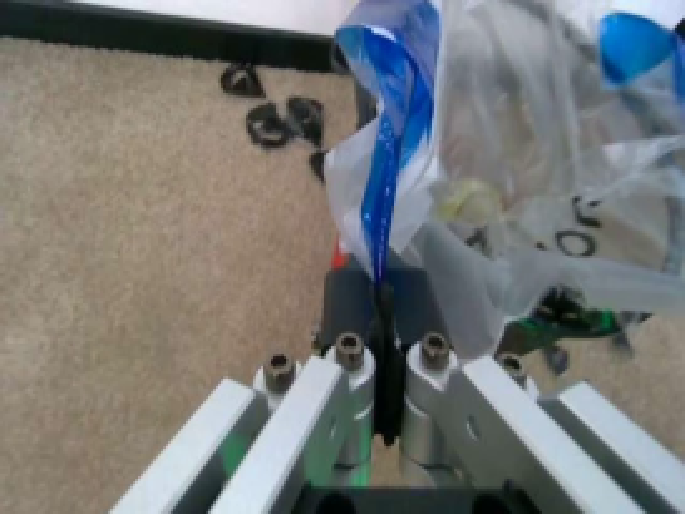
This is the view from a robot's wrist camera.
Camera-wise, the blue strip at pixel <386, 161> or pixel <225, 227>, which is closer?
It looks like the blue strip at pixel <386, 161> is nearer.

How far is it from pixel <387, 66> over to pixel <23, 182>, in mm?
The distance is about 489 millimeters.

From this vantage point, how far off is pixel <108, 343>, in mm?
It's roughly 374 millimeters from the lens.

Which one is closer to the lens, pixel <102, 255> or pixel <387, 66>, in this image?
Pixel <387, 66>, by the look of it.

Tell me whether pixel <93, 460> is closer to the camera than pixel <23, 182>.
Yep.

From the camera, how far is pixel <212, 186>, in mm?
Close to 467 millimeters.

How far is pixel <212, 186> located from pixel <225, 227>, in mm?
They're about 51 millimeters apart.

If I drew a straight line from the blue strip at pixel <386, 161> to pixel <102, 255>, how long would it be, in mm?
Looks like 409 millimeters.

